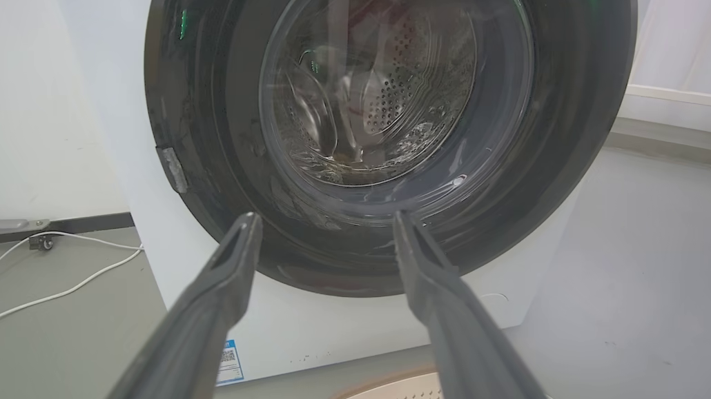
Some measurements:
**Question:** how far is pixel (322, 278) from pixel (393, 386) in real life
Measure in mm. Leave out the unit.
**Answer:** 186

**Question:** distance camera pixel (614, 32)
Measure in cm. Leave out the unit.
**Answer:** 34.8

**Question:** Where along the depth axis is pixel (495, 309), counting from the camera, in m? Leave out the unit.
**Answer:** 0.617

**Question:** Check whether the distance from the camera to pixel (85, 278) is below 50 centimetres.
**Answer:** No.

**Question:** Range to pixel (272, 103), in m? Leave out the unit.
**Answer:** 0.355

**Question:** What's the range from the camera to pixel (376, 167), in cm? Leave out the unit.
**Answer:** 46.9

